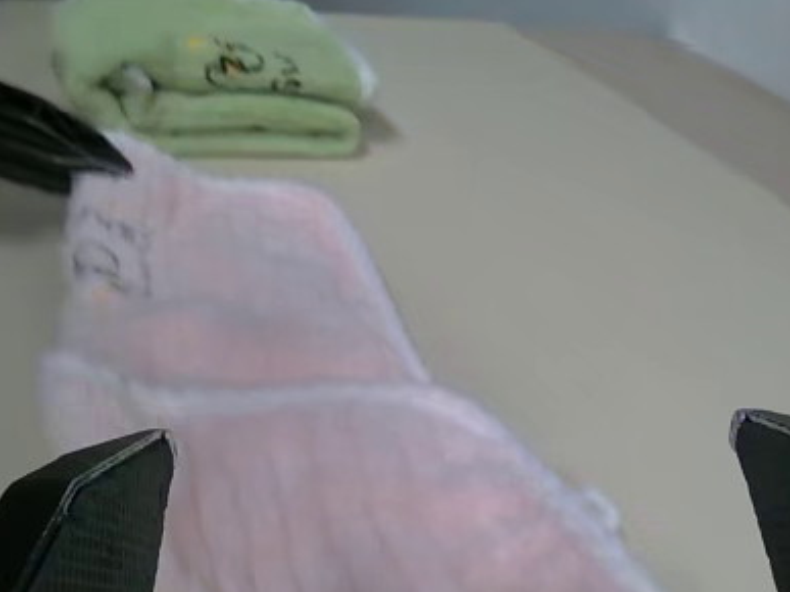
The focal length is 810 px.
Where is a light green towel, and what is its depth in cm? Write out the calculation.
Pixel: (203, 70)
Edge pixels: (56, 56), (370, 91)
Span in pixels = √((370 − 56)² + (91 − 56)²) = 316 px
Physical span ≈ 15.8 cm
Distance from the camera = focal length × physical span / span in pixels = 810 × 15.8 / 316 = 40.5 cm
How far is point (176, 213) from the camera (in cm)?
35.0
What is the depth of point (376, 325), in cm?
31.6
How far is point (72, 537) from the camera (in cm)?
7.2
